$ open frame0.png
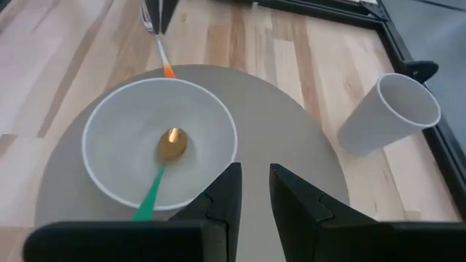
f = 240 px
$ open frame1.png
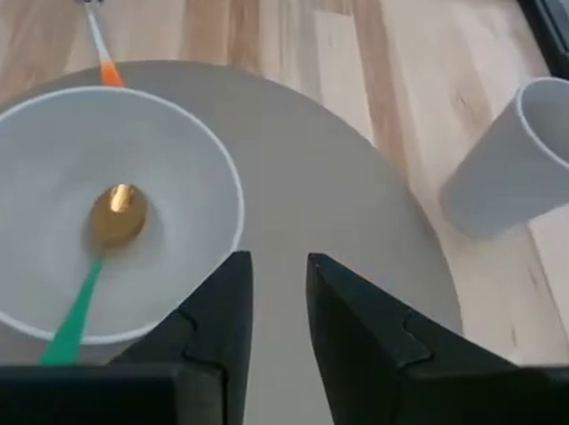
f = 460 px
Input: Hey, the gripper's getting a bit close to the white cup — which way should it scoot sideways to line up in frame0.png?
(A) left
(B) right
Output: (B) right
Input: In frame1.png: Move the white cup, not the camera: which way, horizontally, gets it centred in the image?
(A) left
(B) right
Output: (A) left
